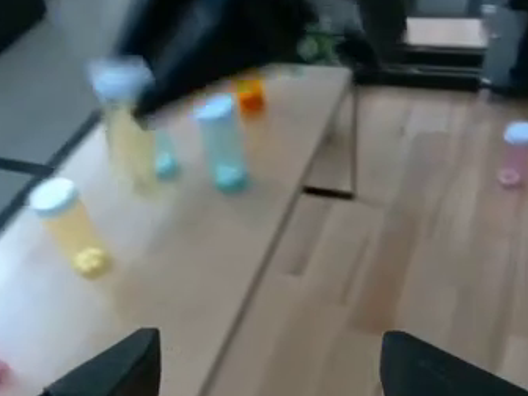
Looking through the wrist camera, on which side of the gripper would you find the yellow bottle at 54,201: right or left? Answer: left
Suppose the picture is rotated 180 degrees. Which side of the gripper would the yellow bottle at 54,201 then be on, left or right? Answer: right
